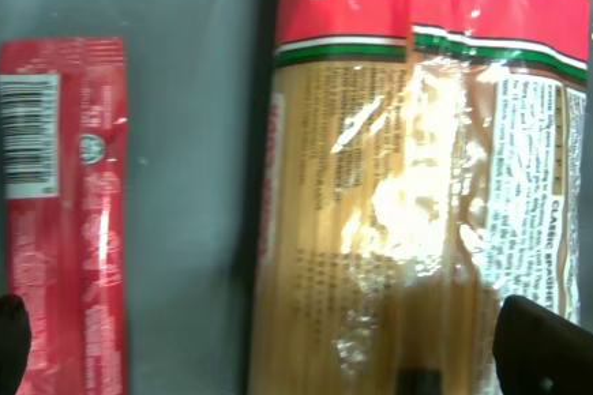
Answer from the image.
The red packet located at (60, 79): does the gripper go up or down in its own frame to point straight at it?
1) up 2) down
1
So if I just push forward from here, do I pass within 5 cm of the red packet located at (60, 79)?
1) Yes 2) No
2
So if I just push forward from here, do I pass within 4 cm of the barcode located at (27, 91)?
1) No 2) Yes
1
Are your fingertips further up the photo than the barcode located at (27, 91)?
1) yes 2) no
2
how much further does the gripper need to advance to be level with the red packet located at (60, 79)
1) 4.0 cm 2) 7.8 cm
1
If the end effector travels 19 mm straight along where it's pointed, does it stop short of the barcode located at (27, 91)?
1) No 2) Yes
2
